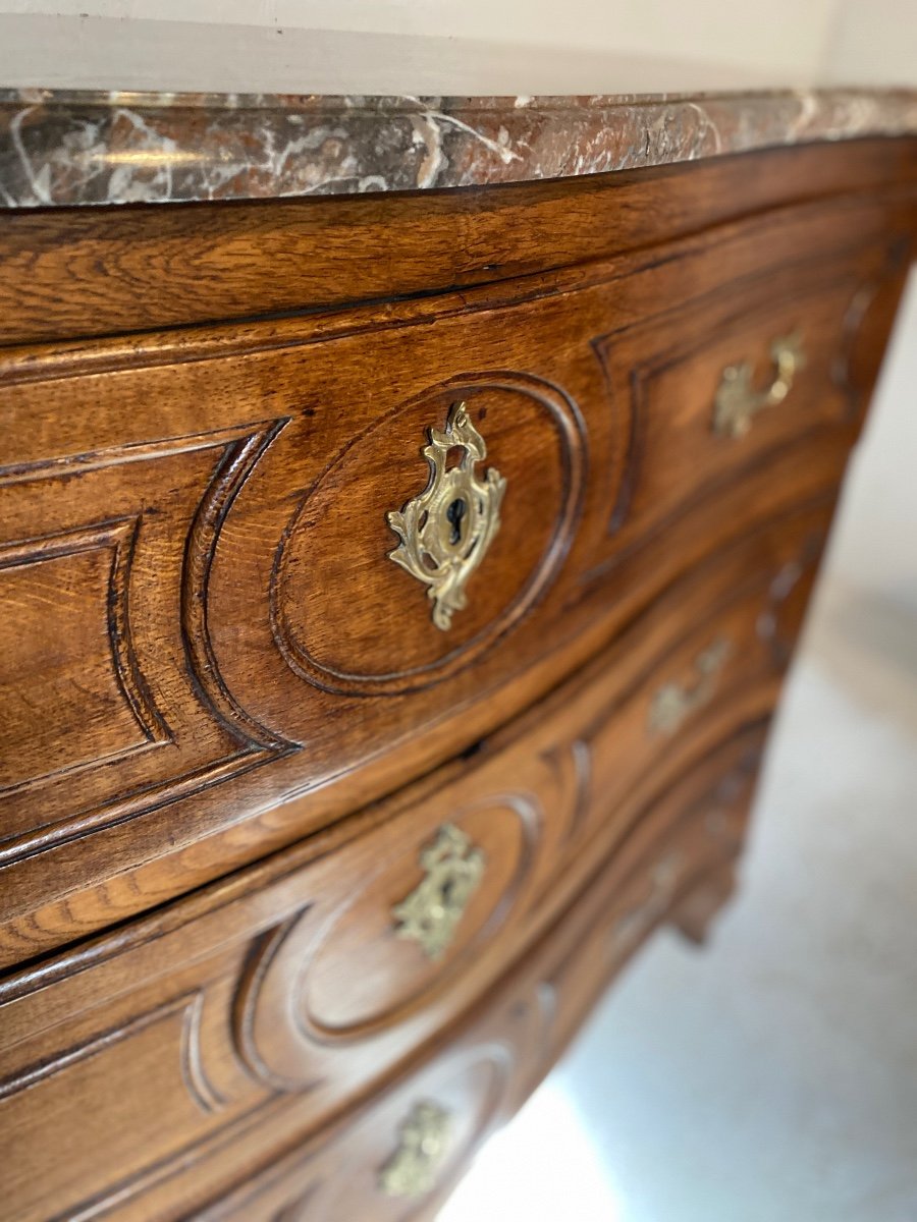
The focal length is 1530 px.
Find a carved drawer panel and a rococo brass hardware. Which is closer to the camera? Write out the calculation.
Carved drawer panel: at (727, 389), depth ≈ 94.2 cm
Rococo brass hardware: at (448, 518), depth ≈ 73.3 cm
Depths: 73.3 < 94.2
Closer to the camera: rococo brass hardware
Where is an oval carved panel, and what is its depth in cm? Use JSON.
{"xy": [357, 539], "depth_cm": 70.1}
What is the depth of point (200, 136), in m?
0.564
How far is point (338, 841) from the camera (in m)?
0.788
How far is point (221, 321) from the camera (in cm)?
61.0
